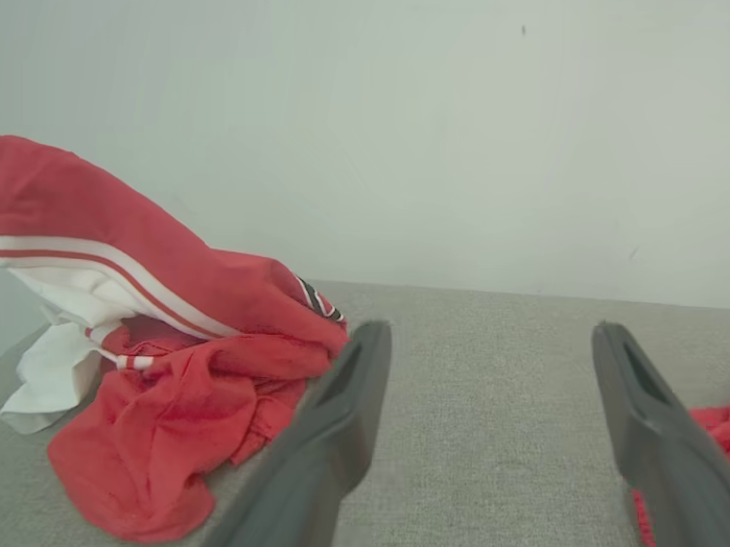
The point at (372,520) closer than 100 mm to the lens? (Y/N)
N
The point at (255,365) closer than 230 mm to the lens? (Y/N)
N
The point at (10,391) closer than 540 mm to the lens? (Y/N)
Y
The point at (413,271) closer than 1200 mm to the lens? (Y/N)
Y
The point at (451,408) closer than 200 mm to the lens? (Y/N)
N
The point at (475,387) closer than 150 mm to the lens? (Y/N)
N
